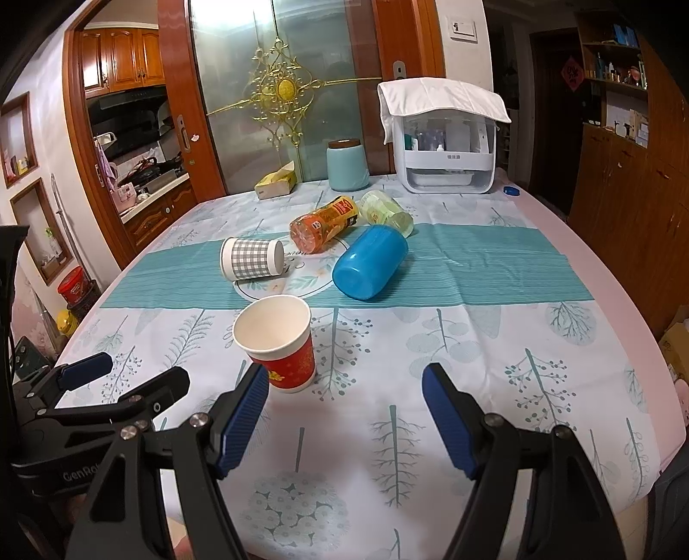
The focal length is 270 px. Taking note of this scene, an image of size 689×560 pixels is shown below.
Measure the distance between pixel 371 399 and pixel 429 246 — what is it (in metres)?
0.283

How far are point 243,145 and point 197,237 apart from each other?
16.00 inches

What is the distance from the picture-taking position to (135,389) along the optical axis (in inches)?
3.73

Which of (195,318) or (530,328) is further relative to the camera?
(195,318)

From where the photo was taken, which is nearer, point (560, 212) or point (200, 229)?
point (200, 229)

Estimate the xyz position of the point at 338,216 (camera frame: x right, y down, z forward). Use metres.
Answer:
(-0.011, -0.140, 0.443)

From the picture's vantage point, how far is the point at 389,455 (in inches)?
7.48

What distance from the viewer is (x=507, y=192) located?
586 mm

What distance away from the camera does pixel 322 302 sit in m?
0.345

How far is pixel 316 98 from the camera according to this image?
0.646 m

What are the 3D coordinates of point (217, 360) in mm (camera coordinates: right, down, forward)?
(-155, 77, 287)

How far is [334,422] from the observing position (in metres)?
0.220

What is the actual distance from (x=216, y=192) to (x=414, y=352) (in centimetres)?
92.0

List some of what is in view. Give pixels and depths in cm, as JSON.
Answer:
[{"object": "grey checked paper cup", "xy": [252, 259], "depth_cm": 36.3}, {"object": "blue plastic cup", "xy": [370, 263], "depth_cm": 31.2}]

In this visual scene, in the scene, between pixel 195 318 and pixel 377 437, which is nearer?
pixel 377 437

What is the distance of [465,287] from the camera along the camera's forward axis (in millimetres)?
333

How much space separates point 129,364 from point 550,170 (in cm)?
358.2

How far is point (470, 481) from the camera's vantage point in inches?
6.20
